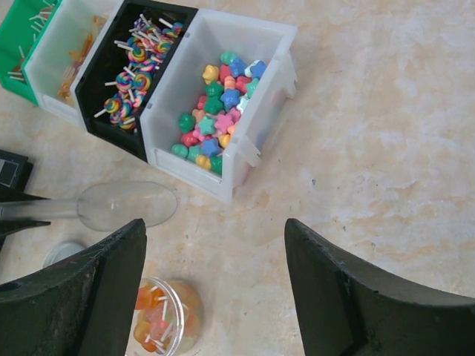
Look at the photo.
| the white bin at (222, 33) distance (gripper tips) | 11.1 inches |
